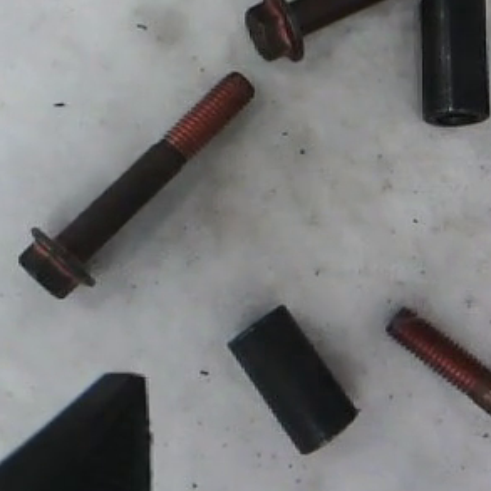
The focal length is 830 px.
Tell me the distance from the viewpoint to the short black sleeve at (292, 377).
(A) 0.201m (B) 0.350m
A
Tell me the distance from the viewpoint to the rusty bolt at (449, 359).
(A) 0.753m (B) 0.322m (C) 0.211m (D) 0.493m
C
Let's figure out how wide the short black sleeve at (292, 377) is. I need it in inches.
0.7in
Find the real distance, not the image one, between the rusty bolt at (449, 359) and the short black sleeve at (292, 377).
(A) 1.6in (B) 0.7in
A
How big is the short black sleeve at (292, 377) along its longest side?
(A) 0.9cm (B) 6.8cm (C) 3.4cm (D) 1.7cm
C
